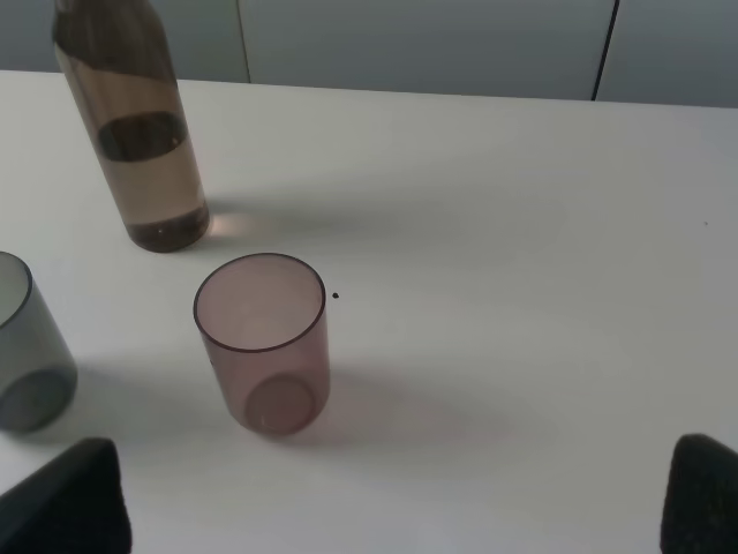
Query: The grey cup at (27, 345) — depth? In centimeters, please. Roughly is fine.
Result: 37
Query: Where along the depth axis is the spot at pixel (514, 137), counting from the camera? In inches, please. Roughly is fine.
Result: 25
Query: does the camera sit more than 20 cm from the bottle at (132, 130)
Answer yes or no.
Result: yes
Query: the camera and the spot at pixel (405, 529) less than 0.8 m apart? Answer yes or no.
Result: yes
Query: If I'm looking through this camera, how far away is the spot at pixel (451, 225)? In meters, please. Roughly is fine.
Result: 0.55
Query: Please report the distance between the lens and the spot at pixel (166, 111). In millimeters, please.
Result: 462
